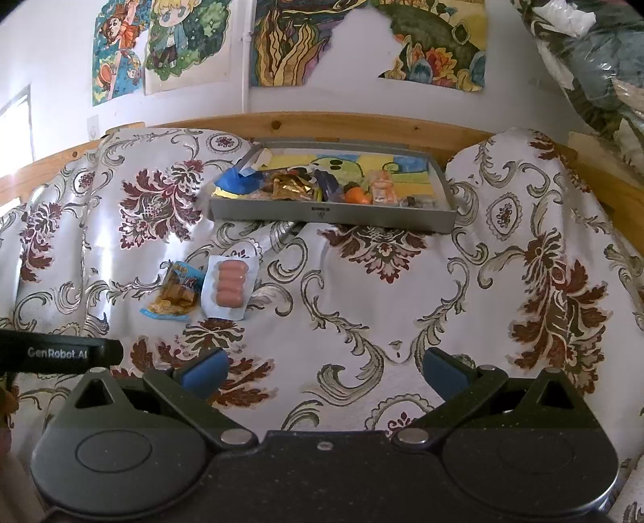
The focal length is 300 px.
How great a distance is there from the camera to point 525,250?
0.959ft

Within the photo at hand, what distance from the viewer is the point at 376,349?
0.959ft

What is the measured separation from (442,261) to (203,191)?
0.375 metres

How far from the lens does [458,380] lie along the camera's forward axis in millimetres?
93

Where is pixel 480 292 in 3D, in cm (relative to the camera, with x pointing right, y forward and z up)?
(18.2, 32.1, -1.8)

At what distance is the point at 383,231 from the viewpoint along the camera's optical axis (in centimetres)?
39.1

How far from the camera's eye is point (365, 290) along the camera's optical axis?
339mm

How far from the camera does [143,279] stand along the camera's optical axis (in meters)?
0.336

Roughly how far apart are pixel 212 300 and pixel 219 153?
304mm

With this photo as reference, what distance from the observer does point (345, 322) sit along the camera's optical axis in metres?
0.324

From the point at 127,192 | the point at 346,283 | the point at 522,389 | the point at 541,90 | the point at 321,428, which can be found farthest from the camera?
the point at 541,90

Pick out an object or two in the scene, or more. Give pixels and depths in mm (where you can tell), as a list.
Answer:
- white wall (48, 52)
- pale wooden rail (322, 123): 549 mm

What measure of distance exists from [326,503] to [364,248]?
0.339 metres

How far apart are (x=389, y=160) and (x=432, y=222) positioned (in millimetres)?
239

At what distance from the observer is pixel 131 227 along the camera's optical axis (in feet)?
1.218

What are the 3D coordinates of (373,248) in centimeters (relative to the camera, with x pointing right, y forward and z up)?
(5.8, 36.5, 3.6)

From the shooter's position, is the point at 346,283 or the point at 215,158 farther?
the point at 215,158

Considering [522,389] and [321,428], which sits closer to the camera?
[522,389]
